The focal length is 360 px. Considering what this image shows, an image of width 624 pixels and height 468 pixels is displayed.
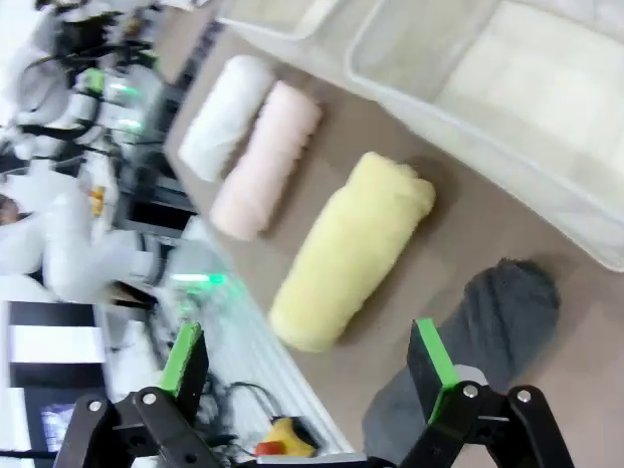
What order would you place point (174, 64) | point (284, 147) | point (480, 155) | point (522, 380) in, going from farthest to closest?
point (174, 64)
point (284, 147)
point (522, 380)
point (480, 155)

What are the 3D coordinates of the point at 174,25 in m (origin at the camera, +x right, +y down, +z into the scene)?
(-0.742, -1.124, 1.638)

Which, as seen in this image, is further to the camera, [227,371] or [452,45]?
[227,371]

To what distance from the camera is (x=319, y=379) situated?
0.409 m

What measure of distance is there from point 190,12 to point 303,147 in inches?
60.54

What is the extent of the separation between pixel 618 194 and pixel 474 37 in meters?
0.224

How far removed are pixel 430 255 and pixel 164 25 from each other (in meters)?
2.161

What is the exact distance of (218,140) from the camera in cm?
56.3

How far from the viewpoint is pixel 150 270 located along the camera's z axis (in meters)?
0.781

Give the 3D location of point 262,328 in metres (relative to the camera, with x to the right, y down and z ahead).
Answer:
(-0.100, 0.192, 0.716)

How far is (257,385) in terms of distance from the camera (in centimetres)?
69.7

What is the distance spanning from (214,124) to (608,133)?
534mm

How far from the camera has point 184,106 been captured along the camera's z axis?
83.2cm

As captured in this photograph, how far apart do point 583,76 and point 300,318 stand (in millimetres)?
367

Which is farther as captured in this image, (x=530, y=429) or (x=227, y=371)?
(x=227, y=371)

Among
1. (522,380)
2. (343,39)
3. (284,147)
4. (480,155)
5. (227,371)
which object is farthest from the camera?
(227,371)

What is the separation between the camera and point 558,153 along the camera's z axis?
10.40 inches

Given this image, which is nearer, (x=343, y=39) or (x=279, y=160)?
(x=343, y=39)

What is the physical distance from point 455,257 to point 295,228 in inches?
8.75

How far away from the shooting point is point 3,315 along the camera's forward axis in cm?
84.0

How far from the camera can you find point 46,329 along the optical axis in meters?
0.920

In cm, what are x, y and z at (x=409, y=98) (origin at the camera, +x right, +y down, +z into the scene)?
(6.9, -9.5, 23.8)

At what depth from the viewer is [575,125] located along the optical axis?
254 mm
